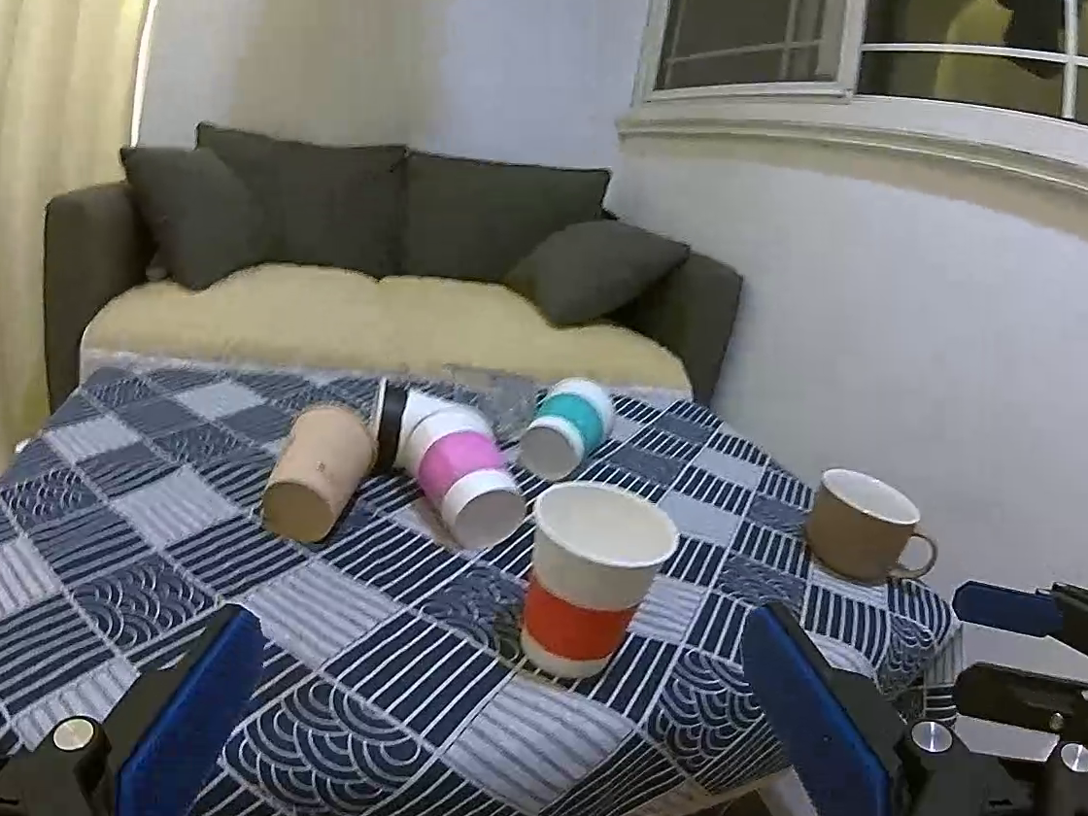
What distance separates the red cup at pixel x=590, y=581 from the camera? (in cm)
27.4 cm
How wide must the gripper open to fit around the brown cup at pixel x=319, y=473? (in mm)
58 mm
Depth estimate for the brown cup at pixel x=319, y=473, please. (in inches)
14.7 in
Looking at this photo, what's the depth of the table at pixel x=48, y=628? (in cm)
24.7 cm
